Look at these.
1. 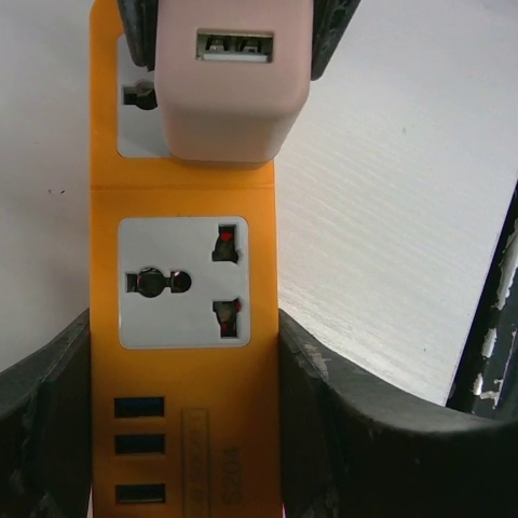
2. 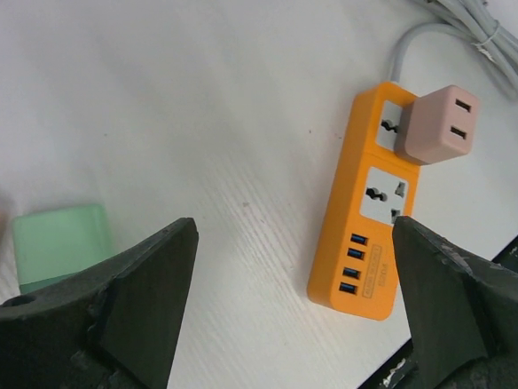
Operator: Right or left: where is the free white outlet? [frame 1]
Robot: left
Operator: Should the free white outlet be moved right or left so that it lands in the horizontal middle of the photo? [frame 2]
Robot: left
